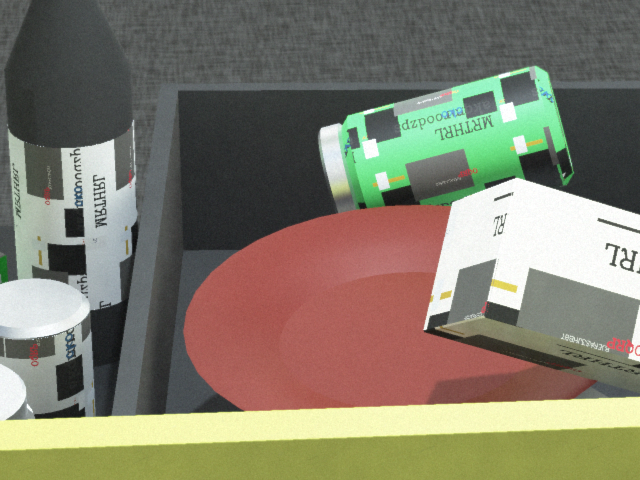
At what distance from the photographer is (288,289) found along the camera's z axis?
4.866 feet

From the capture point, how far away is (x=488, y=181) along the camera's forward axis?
1.548 m

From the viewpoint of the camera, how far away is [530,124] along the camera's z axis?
1536 millimetres

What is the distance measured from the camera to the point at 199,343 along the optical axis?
1.420 m

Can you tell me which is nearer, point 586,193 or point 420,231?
point 420,231

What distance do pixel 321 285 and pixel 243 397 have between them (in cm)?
13.8

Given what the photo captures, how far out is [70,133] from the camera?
59.86 inches

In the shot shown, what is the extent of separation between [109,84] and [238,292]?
15.2 cm

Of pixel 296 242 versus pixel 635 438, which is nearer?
pixel 635 438

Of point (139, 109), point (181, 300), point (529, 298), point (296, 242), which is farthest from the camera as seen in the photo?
point (139, 109)

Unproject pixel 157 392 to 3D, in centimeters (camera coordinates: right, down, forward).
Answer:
(-9.3, 8.7, 146.8)

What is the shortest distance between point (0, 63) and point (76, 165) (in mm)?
2751

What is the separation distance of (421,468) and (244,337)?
0.549m

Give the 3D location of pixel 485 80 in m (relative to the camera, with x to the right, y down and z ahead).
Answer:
(0.101, -0.097, 1.566)

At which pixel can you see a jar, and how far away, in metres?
[448,144], 1.543 metres

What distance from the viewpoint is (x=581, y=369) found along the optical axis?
1.341 meters

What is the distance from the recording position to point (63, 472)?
0.886 metres

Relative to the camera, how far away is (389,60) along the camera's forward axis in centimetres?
424.3
